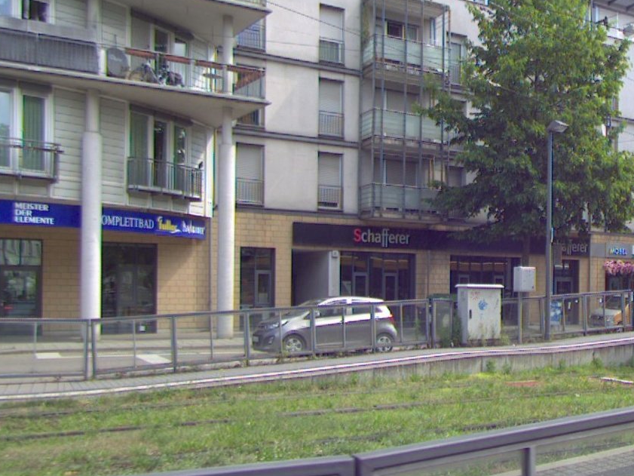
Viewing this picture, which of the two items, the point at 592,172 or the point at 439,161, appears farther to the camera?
the point at 439,161

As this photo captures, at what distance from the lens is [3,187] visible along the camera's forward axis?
24414mm

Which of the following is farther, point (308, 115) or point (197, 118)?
point (308, 115)

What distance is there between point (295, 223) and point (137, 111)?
6821mm

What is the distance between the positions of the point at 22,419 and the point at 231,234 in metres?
19.7

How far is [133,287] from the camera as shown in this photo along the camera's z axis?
27331 mm

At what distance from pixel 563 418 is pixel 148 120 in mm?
19741

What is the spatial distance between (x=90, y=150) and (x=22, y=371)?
1083 cm

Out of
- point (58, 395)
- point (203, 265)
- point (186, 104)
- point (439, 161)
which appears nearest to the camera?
point (58, 395)

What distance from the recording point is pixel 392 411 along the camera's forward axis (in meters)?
8.26

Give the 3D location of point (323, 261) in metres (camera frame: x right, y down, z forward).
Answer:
(0.31, 0.90, 29.67)

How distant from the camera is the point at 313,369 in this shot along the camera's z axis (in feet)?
37.1

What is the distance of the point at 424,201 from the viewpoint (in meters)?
29.4

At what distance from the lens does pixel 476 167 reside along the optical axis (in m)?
26.2

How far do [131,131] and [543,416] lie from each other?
64.1 ft

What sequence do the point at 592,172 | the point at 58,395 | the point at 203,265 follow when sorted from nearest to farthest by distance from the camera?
the point at 58,395, the point at 592,172, the point at 203,265

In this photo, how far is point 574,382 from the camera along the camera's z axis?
10.4 meters

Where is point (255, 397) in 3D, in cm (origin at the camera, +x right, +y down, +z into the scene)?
(-72, 189, 939)

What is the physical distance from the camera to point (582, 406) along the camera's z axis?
331 inches

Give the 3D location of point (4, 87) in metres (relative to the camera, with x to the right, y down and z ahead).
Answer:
(-8.17, -3.84, 22.60)

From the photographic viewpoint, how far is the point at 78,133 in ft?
76.5

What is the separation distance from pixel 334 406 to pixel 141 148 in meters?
18.0
